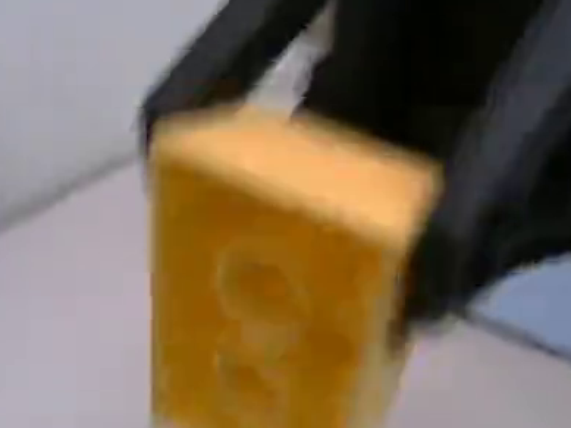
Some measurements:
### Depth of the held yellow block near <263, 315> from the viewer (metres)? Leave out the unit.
0.062

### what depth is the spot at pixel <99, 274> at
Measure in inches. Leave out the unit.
18.8

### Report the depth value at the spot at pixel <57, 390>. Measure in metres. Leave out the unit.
0.370

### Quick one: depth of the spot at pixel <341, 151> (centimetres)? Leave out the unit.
6.6

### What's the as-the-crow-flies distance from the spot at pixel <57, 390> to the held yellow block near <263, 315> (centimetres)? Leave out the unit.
35.3

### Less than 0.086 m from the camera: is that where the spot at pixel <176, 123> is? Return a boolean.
true

